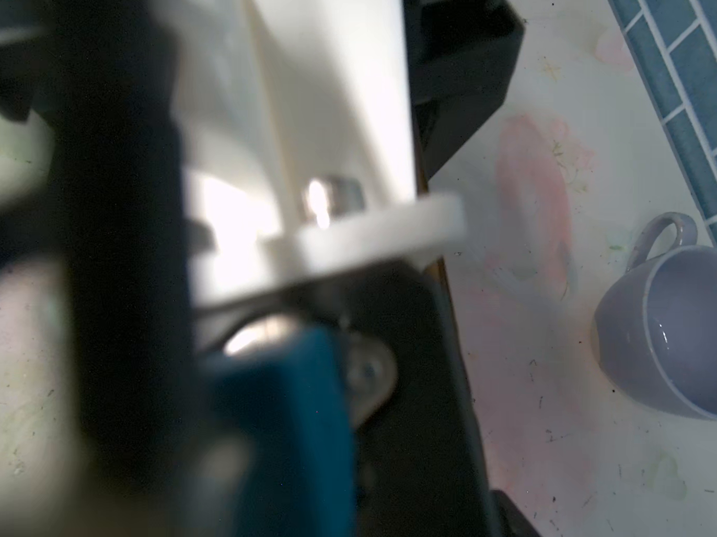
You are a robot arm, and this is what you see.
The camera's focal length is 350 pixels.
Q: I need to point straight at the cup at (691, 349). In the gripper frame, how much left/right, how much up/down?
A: 27.3 cm to the right / 8.2 cm down
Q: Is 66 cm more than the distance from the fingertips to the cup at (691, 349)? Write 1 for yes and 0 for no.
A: 1
